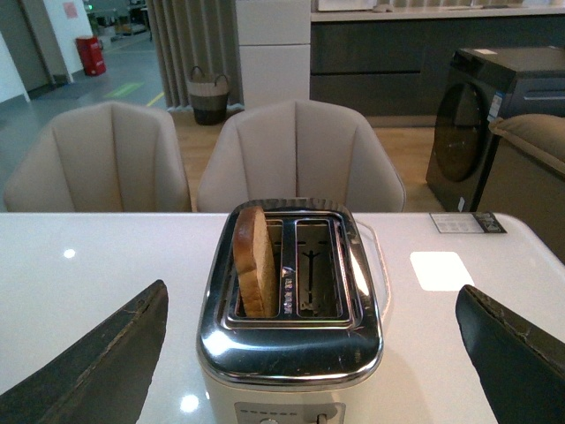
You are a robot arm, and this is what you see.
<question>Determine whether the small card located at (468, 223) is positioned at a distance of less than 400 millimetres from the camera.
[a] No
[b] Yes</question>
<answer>a</answer>
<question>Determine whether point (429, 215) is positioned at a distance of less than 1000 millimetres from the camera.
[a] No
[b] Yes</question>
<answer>b</answer>
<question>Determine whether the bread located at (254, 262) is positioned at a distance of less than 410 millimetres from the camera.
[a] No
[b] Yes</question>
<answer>b</answer>
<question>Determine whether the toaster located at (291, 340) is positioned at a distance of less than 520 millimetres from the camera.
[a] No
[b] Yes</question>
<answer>b</answer>
